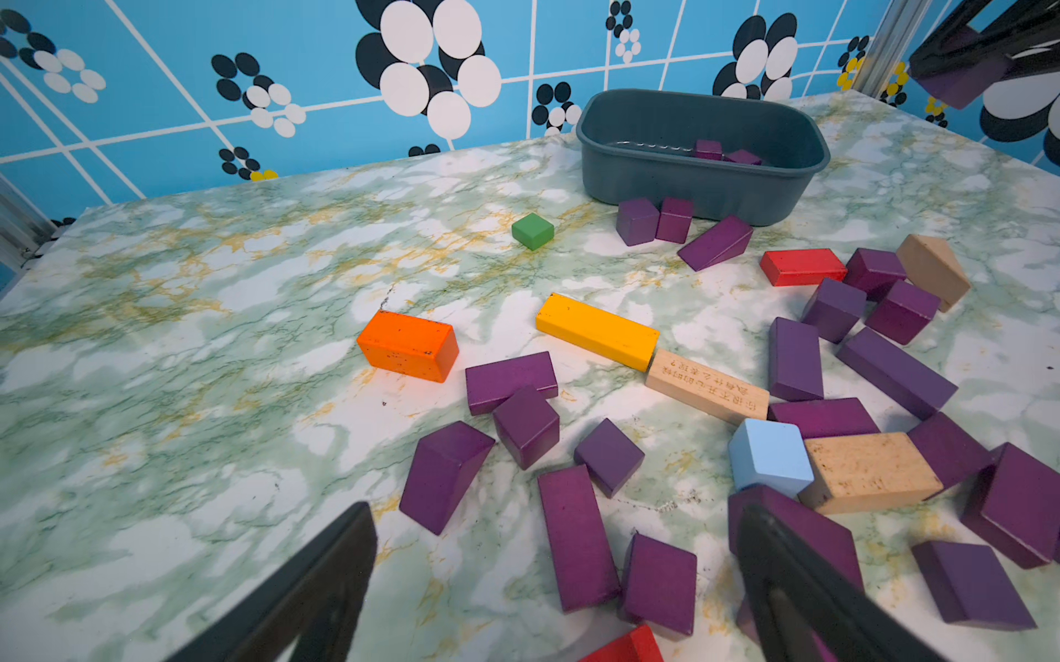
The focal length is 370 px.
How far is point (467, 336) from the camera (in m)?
0.294
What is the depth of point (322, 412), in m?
0.252
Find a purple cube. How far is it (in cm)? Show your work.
Pixel: (450, 453)
Edges: (413, 456), (467, 488)
Apparent span = √((467 - 413)² + (488 - 456)²) = 63 px
True span ≈ 3.5 cm
Depth = focal length · true span / apparent span = 370 · 3.5 / 63 = 20.6 cm
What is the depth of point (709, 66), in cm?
56.3
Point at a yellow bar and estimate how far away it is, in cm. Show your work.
Pixel: (594, 329)
Edges: (542, 308), (653, 352)
Apparent span = √((653 - 542)² + (352 - 308)²) = 119 px
True span ≈ 8.9 cm
Depth = focal length · true span / apparent span = 370 · 8.9 / 119 = 27.7 cm
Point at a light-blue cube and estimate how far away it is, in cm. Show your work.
Pixel: (767, 449)
Edges: (768, 485), (776, 422)
Apparent span = √((776 - 768)² + (485 - 422)²) = 64 px
True span ≈ 3.3 cm
Depth = focal length · true span / apparent span = 370 · 3.3 / 64 = 19.1 cm
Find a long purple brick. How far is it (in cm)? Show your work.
Pixel: (892, 370)
Edges: (883, 392), (908, 354)
Apparent span = √((908 - 883)² + (392 - 354)²) = 45 px
True span ≈ 3.1 cm
Depth = focal length · true span / apparent span = 370 · 3.1 / 45 = 25.5 cm
